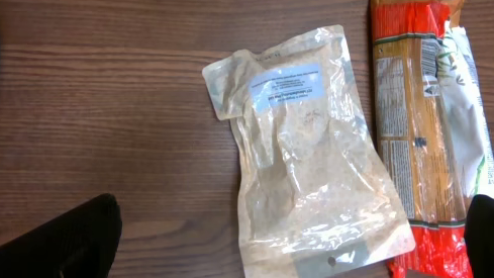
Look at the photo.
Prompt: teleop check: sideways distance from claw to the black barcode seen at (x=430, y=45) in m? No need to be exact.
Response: Right by 0.14 metres.

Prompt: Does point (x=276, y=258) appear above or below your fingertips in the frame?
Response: Below.

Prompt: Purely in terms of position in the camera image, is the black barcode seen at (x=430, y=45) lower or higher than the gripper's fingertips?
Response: Higher.

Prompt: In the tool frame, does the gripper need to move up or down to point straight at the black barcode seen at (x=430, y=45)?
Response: Down.

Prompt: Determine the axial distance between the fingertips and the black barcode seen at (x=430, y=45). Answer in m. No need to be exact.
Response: ~0.23 metres.

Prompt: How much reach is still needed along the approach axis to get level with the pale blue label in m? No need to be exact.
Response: ~0.21 metres.

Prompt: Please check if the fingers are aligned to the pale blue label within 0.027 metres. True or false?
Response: False.

